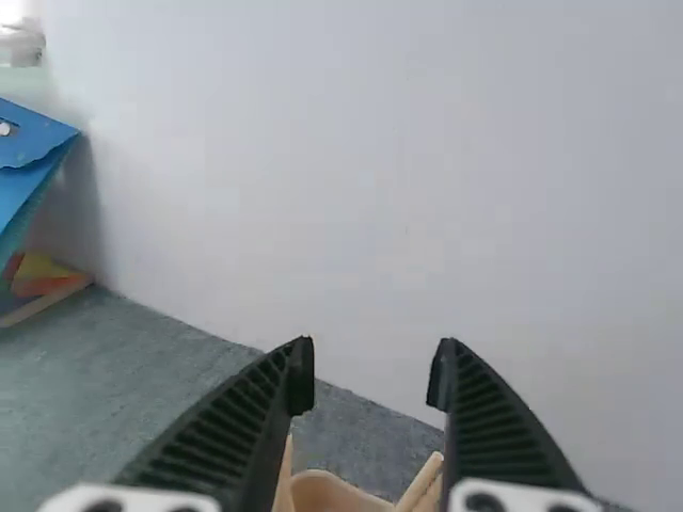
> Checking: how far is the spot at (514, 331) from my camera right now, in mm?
363mm or so.
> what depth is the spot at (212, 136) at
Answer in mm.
Looks like 402mm.
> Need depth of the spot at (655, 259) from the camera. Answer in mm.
Its depth is about 298mm.
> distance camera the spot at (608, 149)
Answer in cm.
That's 28.2cm.
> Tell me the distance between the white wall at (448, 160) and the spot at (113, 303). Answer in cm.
The distance is about 40.8cm.
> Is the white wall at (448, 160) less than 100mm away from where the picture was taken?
no
